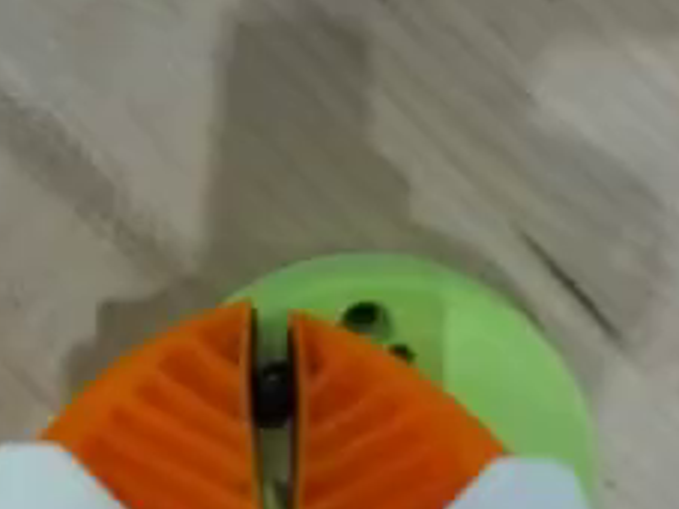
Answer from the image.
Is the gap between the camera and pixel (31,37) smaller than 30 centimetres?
Yes.
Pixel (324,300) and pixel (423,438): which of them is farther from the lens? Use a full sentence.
Comparing pixel (324,300) with pixel (423,438), the object at greater depth is pixel (324,300).
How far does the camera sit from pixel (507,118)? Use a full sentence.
The depth at pixel (507,118) is 21.0 centimetres.
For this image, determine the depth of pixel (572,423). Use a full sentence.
The depth of pixel (572,423) is 20.1 centimetres.
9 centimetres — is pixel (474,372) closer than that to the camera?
No.
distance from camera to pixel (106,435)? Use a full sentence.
The camera sees pixel (106,435) at a depth of 16.2 centimetres.
